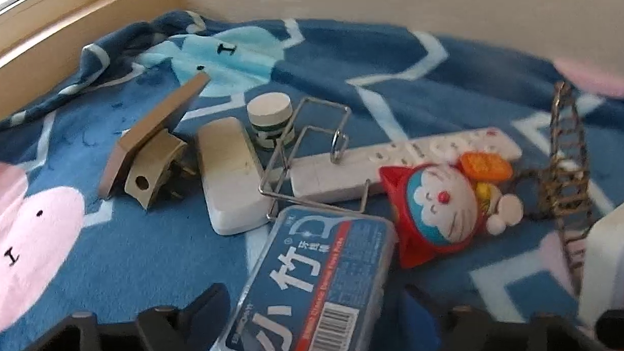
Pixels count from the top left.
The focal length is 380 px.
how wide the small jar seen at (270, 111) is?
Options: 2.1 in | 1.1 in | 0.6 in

1.1 in

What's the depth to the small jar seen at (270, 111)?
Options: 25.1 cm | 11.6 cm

25.1 cm

